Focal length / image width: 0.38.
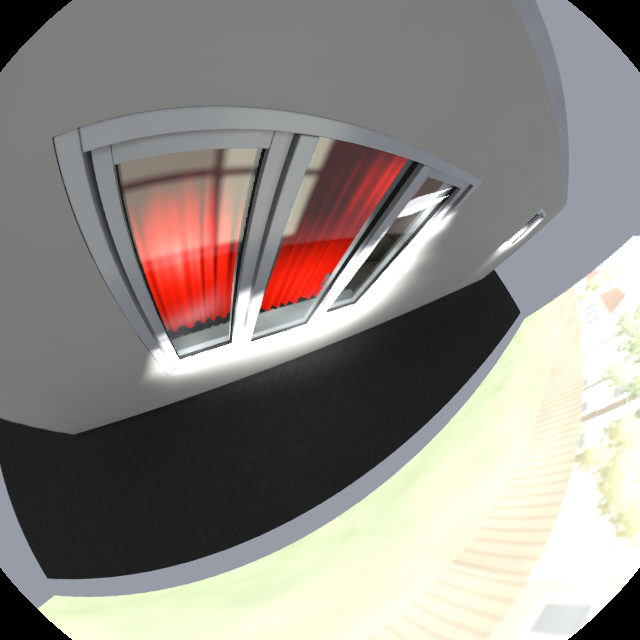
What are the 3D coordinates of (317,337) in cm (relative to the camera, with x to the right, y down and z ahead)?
(-2.1, 14.4, 200.3)

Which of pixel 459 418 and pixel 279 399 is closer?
pixel 279 399

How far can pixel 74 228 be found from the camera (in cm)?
28.2

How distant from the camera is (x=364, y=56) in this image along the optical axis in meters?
0.258

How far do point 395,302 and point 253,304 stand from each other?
163.2 cm

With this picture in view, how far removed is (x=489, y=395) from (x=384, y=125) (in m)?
3.375

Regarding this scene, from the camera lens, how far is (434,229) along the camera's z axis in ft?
3.764

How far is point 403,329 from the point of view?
3.043 m

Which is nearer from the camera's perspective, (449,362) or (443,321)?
(449,362)

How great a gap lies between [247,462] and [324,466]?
0.684 metres

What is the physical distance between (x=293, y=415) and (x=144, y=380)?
52.71 inches

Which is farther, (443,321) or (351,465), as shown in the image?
(443,321)

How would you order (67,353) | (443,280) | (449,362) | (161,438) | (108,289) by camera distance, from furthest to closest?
(449,362)
(443,280)
(161,438)
(67,353)
(108,289)

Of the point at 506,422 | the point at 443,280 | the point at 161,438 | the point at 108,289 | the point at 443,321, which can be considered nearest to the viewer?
the point at 108,289

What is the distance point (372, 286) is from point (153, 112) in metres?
1.524

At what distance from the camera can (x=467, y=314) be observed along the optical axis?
3846 millimetres

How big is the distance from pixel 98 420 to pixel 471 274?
4798mm

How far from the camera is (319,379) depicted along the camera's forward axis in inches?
91.26

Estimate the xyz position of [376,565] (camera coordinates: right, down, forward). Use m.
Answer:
(0.340, 1.476, 0.904)

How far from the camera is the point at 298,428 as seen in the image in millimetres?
2019

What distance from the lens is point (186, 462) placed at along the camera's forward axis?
5.023 ft

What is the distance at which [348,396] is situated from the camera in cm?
233.8

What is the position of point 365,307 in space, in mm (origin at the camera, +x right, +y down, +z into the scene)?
(356, -98, 1882)
